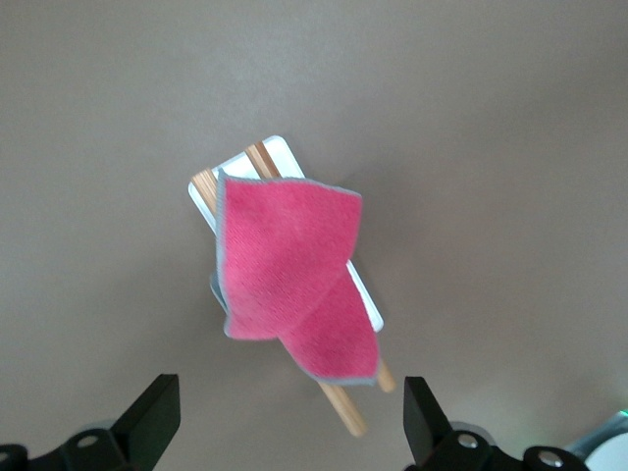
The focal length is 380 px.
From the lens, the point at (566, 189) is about 44.0 centimeters away.
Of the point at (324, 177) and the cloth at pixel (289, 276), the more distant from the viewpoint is the point at (324, 177).
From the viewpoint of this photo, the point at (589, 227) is 45.6 centimeters away.
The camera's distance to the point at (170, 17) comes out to 33.6 centimeters.
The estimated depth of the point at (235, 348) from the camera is 41.2 centimeters.
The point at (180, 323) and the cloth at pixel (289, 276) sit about 19.3 centimeters from each other.
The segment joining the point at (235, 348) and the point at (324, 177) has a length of 20.7 centimeters.
